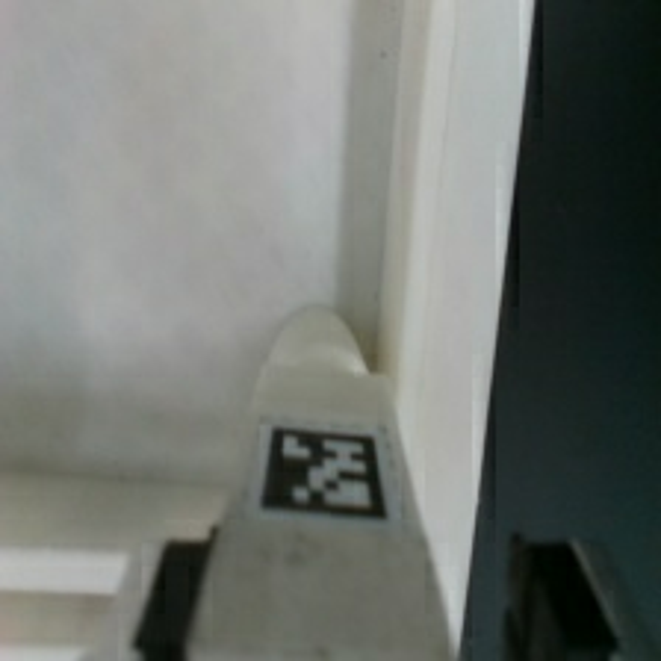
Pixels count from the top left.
* **the leg at pixel (326, 444) camera range:** 82 mm.
* **farther of the point at (565, 358) and the point at (134, 450):** The point at (565, 358).
* **lens-to-point at (373, 249) distance:** 150 mm.
